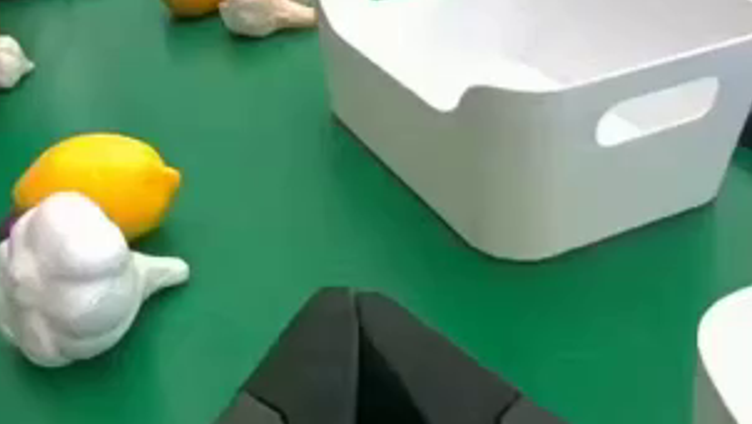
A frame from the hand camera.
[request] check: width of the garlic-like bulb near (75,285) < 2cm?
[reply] No.
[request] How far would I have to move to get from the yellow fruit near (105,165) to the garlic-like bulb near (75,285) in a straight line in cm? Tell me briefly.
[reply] It comes to 7.6cm.
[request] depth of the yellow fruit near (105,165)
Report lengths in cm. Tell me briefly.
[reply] The camera is 33.2cm from the yellow fruit near (105,165).
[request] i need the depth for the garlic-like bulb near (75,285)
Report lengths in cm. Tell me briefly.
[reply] 26.7cm, roughly.
